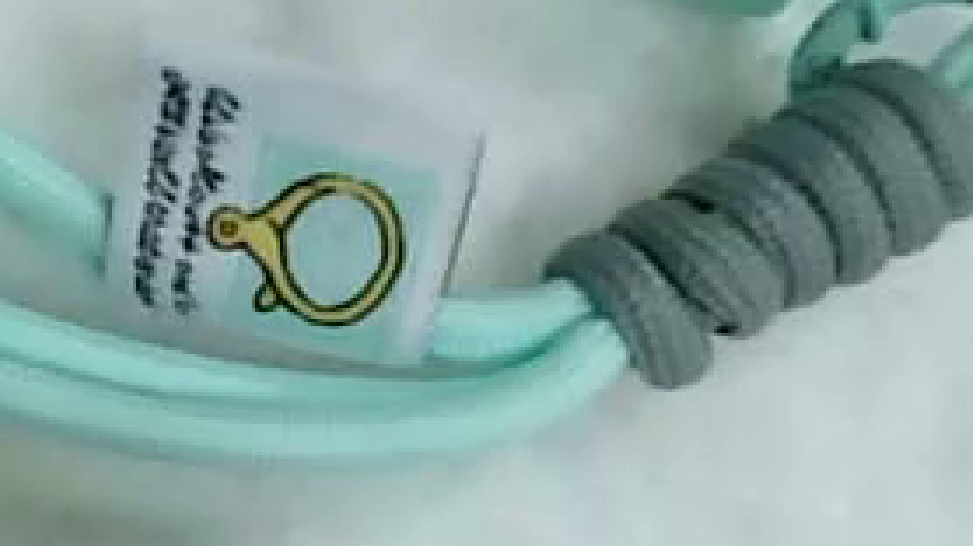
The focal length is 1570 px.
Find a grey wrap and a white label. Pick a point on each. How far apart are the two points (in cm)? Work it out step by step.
Grey wrap: pixel (782, 225), depth ≈ 14.2 cm
White label: pixel (281, 225), depth ≈ 14.4 cm
Gap in the image plane ≈ 4.5 cm
Depth gap = 14.4 - 14.2 = 0.2 cm
Straight-line distance = √(gap in the image plane² + depth gap²) = √(4.5² + 0.2²) = 4.5 cm
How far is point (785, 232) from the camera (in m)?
0.142
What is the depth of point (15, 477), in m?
0.148
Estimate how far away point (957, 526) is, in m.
0.154
